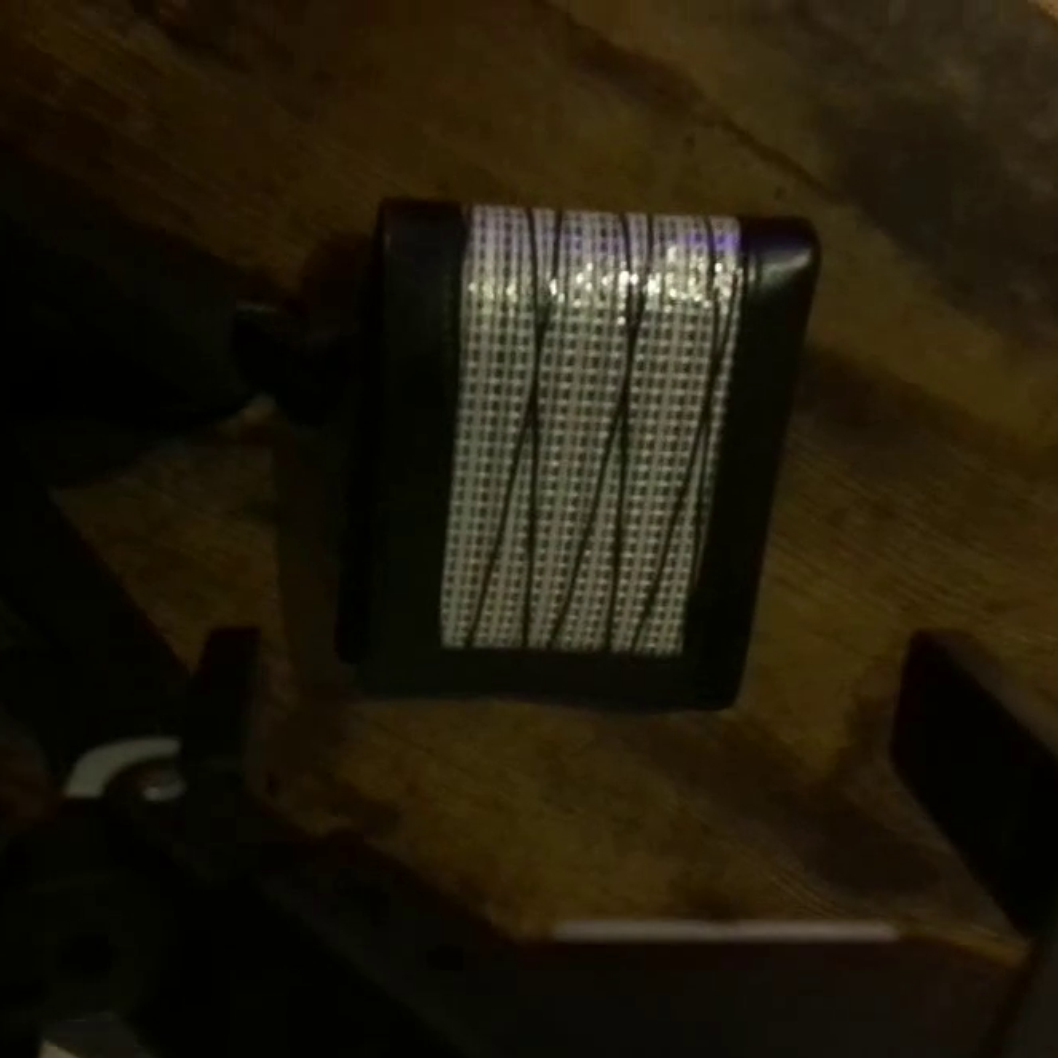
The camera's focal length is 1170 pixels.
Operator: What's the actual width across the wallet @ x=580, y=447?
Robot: about 9.2 cm
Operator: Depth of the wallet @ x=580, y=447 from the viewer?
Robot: about 24.8 cm
